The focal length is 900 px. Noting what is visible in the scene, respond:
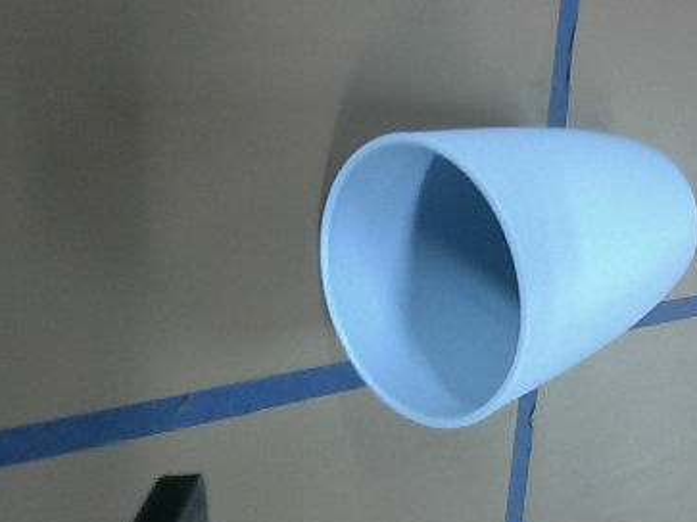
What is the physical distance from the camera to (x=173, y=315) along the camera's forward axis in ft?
0.811

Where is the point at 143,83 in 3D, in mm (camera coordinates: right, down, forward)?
(-51, -45, 230)

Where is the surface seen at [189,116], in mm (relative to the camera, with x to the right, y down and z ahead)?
(-41, -38, 238)

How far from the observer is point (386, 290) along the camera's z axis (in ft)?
0.907

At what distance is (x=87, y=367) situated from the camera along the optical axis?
23.6cm

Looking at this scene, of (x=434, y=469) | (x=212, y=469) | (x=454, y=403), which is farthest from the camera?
(x=434, y=469)

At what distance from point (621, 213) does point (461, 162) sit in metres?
0.054

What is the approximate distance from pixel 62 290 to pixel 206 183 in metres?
0.046

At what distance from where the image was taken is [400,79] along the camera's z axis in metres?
0.275

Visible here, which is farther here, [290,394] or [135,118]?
[290,394]

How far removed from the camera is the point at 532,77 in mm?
306

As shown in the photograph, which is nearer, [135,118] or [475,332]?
[135,118]

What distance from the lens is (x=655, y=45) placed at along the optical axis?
0.341 m

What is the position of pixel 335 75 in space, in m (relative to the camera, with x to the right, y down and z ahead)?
(-0.004, -0.054, 0.261)

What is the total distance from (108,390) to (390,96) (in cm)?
11.8

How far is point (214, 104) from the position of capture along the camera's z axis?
0.793ft

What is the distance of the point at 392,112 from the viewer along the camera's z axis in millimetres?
275

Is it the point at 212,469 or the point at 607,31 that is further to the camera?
the point at 607,31

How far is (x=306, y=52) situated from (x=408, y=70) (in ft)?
0.120

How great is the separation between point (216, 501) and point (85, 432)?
0.158 feet

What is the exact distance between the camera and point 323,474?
0.289 meters

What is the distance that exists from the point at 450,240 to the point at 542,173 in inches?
2.49

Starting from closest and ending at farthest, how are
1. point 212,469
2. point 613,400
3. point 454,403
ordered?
point 454,403, point 212,469, point 613,400
